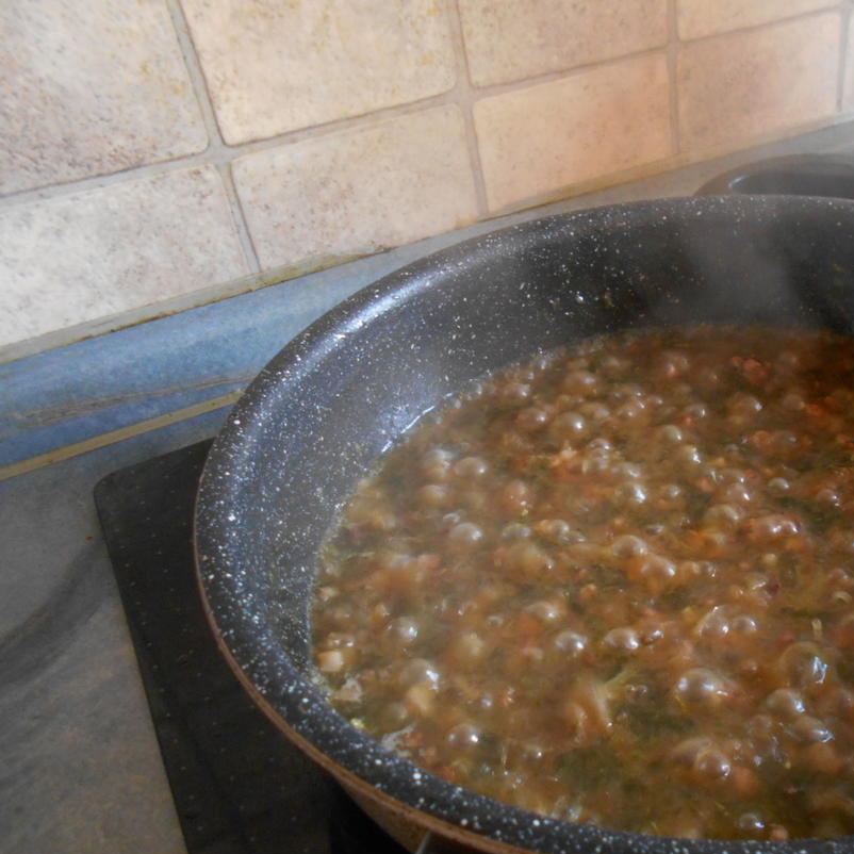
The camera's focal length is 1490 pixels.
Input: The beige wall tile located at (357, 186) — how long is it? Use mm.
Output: 93 mm.
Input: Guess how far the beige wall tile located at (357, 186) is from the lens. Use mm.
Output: 599 mm.
